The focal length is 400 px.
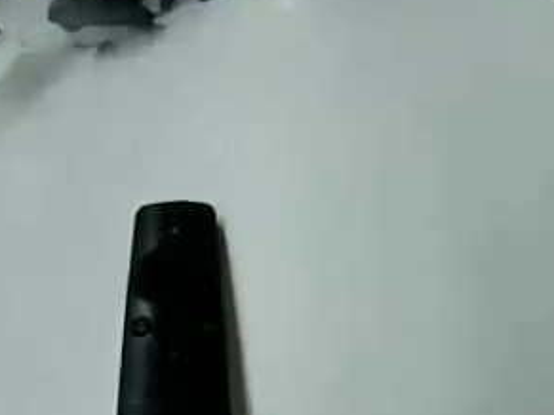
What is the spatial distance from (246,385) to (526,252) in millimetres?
131

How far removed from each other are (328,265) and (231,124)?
11.9 cm

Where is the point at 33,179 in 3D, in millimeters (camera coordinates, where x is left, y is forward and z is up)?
(183, 269, 27)

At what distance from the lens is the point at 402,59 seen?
0.256 metres

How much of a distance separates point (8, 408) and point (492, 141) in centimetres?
28.4

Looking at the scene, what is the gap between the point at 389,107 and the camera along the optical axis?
0.740 ft

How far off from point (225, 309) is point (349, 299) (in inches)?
2.01

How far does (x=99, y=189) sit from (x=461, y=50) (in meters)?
0.268

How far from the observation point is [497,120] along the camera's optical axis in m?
0.203

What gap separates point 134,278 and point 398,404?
0.108 m

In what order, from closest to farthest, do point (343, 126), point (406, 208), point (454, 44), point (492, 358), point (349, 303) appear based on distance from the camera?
point (492, 358) → point (349, 303) → point (406, 208) → point (343, 126) → point (454, 44)

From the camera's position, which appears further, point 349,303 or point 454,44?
point 454,44

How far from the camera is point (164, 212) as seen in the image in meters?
0.161

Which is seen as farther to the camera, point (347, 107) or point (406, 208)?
point (347, 107)

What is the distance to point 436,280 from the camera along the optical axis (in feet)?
0.497

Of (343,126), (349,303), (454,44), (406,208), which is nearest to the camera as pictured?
(349,303)

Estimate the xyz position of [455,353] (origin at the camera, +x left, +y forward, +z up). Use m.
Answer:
(-0.068, 0.131, -0.049)

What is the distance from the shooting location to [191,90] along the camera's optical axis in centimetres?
28.6

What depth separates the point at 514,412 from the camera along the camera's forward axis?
11.2 centimetres

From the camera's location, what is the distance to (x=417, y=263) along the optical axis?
0.158 meters

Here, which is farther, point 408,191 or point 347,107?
point 347,107

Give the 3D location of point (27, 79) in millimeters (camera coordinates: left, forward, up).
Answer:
(314, 442, 187)

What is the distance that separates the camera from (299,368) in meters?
0.140
